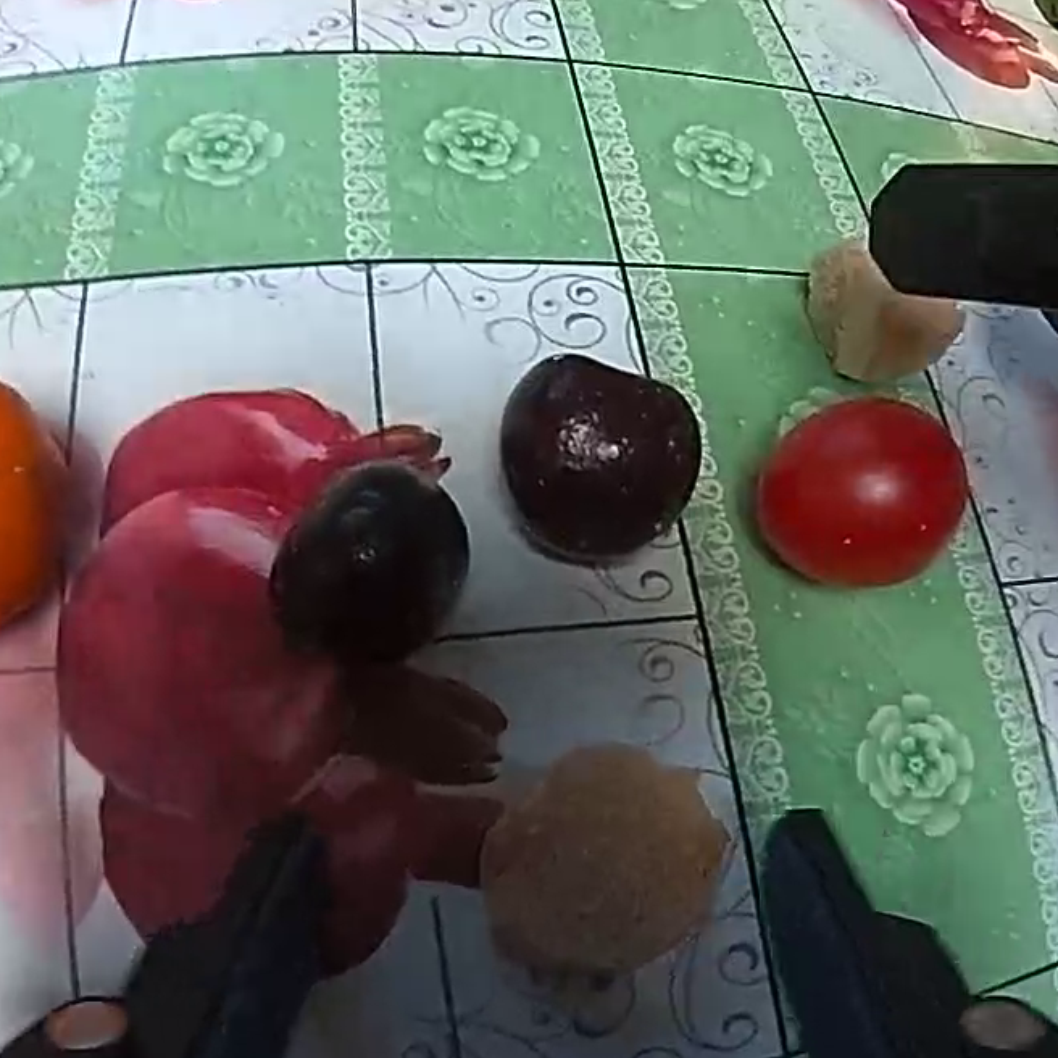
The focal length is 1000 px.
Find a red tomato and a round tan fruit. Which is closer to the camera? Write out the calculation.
Red tomato: at (862, 494), depth ≈ 13.9 cm
Round tan fruit: at (605, 870), depth ≈ 11.9 cm
Depths: 11.9 < 13.9
Closer: round tan fruit
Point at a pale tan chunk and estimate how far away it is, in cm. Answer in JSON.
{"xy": [874, 315], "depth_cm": 16.3}
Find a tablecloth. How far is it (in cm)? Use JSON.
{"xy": [334, 149], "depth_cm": 17.3}
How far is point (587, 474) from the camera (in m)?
0.135
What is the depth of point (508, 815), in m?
0.123
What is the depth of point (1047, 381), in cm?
19.4
